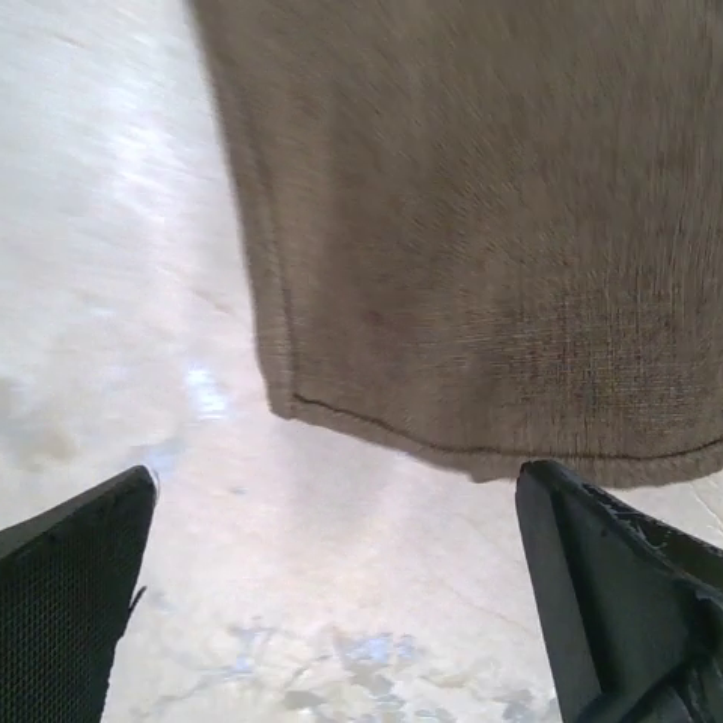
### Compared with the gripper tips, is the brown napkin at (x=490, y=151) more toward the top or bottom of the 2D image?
top

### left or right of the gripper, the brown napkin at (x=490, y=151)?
right

